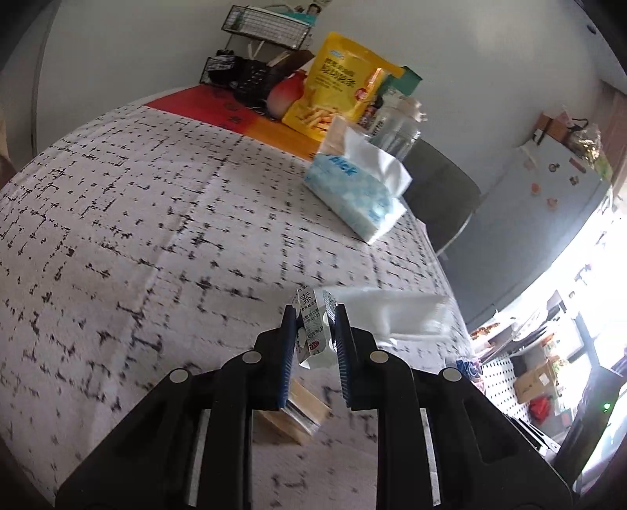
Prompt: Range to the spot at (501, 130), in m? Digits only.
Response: 0.778

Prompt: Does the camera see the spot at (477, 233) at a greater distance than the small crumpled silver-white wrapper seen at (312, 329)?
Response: yes

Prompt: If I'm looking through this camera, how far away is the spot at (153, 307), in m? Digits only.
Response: 0.139

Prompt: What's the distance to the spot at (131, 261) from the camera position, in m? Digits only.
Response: 0.150

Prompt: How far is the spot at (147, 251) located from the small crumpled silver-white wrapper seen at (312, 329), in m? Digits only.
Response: 0.149

